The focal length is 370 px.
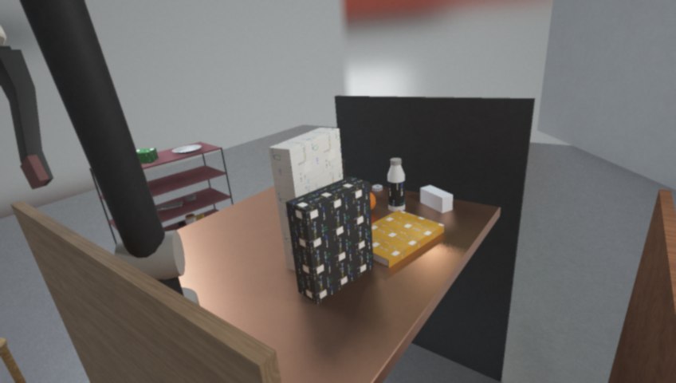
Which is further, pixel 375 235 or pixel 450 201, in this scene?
pixel 450 201

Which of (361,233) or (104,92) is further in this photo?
(361,233)

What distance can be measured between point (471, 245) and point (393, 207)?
265 mm

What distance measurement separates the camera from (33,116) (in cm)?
31.8

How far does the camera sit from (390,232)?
90.8 centimetres

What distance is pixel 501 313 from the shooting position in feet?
4.731

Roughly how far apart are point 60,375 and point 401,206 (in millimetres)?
1895

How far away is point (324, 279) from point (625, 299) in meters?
2.051

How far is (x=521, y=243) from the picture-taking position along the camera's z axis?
2552 mm

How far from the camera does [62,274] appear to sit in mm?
689

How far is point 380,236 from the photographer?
0.893m

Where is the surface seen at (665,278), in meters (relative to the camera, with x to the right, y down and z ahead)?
(0.512, 0.137, 0.571)

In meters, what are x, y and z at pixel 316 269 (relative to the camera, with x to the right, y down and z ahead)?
(-0.040, 0.145, 0.683)

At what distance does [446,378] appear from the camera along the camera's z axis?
1.593 metres

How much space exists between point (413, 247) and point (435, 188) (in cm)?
29.1

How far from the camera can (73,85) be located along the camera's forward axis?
46.5 cm

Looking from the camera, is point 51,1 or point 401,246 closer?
point 51,1
